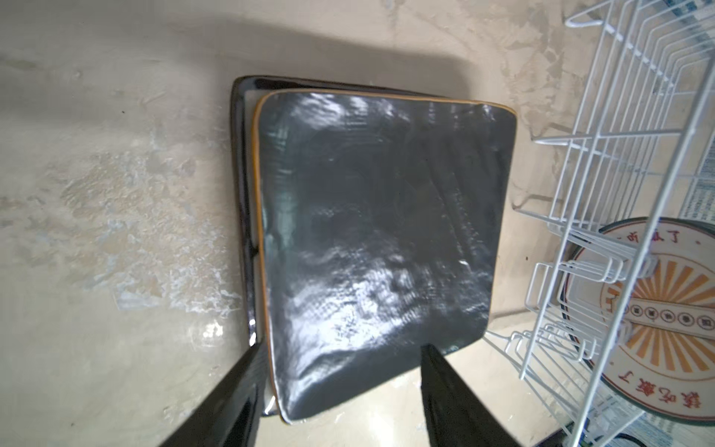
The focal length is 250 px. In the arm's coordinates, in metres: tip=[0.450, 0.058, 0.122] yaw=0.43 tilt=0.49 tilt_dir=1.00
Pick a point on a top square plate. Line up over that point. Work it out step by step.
Top square plate: at (375, 239)
Where the gripper would land: (297, 284)
Gap right in the image ≈ 0.055 m
Gap up in the image ≈ 0.020 m
Image right, in the arm's axes = (cos(yaw), sin(yaw)) = (cos(0.43), sin(0.43)) = (0.909, 0.417)
Image up, in the arm's axes = (-sin(yaw), cos(yaw)) = (-0.417, 0.909)
Move = gap right × image right + gap up × image up = 0.055 × (0.909, 0.417) + 0.020 × (-0.417, 0.909) = (0.042, 0.041) m
New position = tip + move = (0.450, 0.058) + (0.042, 0.041) = (0.492, 0.099) m
Length of the move = √(0.042² + 0.041²) = 0.059 m
Lined up before moving (within 0.02 m)? 0.059 ≥ 0.02, so no
